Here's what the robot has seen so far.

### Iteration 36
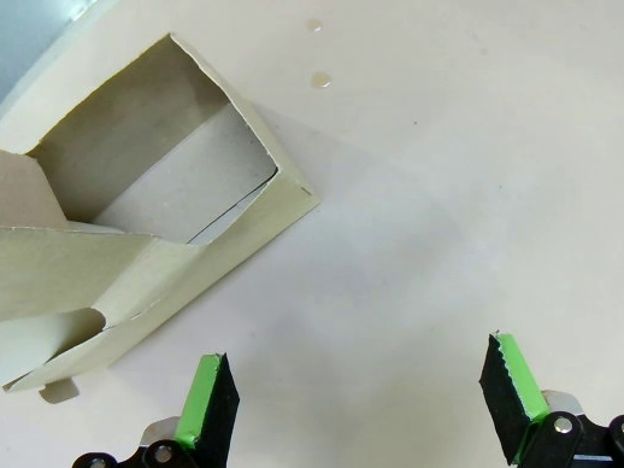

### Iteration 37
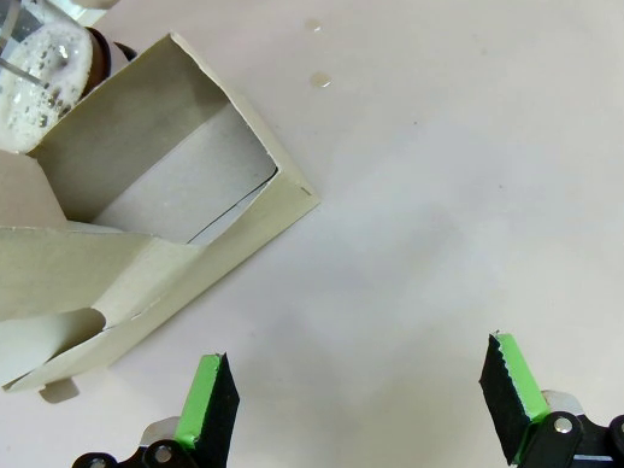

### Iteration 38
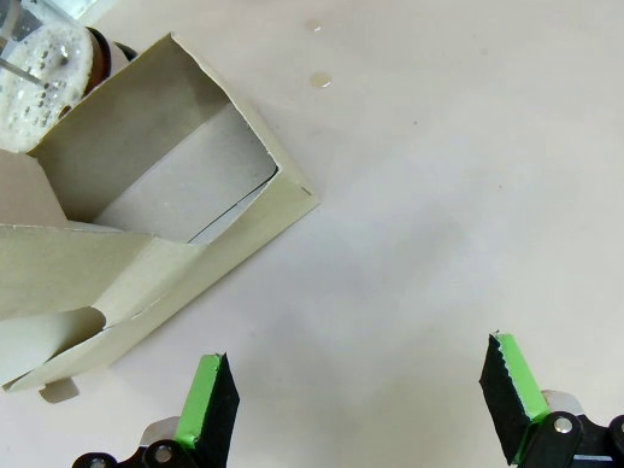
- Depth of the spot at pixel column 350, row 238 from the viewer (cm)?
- 24.1 centimeters from the camera.
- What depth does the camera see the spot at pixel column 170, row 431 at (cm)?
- 10.0 centimeters, roughly.
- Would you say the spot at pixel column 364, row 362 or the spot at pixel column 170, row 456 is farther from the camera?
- The spot at pixel column 364, row 362 is the more distant one.
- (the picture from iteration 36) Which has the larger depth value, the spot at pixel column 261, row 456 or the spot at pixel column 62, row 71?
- Probably the spot at pixel column 62, row 71.
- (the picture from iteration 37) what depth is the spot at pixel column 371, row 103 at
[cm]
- Its depth is about 24.6 centimeters.
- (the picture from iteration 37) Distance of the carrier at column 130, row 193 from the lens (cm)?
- Roughly 26.9 centimeters.
